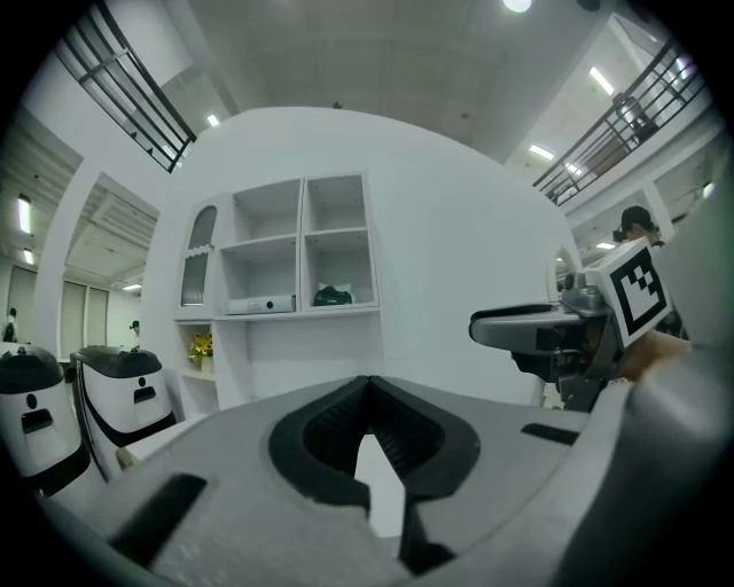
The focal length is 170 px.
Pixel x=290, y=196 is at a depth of 81 cm.
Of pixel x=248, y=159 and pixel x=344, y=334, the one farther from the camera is pixel x=248, y=159.
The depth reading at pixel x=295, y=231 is 92 cm.
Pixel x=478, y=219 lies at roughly 98 cm from the camera.
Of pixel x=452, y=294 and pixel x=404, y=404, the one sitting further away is pixel x=452, y=294.
